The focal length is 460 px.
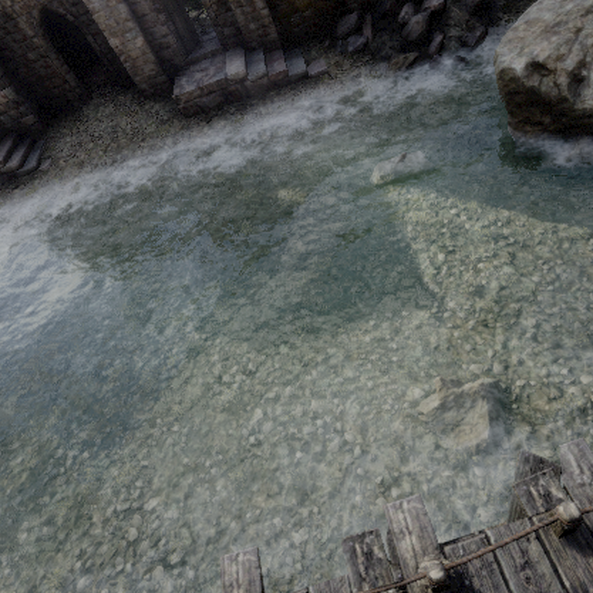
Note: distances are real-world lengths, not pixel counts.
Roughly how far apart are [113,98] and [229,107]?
6114mm

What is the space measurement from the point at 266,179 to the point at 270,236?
259 centimetres

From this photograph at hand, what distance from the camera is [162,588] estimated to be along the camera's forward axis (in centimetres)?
883

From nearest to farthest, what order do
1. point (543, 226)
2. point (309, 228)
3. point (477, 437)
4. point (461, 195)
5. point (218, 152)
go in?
1. point (477, 437)
2. point (543, 226)
3. point (461, 195)
4. point (309, 228)
5. point (218, 152)

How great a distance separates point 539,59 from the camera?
33.7 feet

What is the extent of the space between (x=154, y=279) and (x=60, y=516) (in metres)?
6.21

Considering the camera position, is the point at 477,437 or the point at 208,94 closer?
the point at 477,437

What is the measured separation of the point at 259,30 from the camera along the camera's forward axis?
55.5ft

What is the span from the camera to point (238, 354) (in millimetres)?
11395

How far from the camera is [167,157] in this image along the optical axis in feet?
55.5

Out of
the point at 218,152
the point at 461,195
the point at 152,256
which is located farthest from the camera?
the point at 218,152

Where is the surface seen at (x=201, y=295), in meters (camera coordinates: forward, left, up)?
(12.91, 2.66, 0.10)

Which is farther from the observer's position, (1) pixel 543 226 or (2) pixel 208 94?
(2) pixel 208 94

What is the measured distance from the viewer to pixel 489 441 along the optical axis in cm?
832

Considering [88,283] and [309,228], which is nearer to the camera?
[309,228]

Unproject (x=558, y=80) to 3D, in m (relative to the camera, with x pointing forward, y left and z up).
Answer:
(10.38, -6.39, 5.28)

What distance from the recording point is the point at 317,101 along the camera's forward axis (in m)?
16.1

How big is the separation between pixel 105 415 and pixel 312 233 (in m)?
7.00

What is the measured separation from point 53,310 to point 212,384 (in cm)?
656

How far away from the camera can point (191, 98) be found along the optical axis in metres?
16.9

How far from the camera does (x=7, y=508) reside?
10.8 m

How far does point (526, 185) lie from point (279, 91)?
9931 mm

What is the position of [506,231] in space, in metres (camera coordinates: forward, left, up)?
(11.05, -5.21, 1.65)
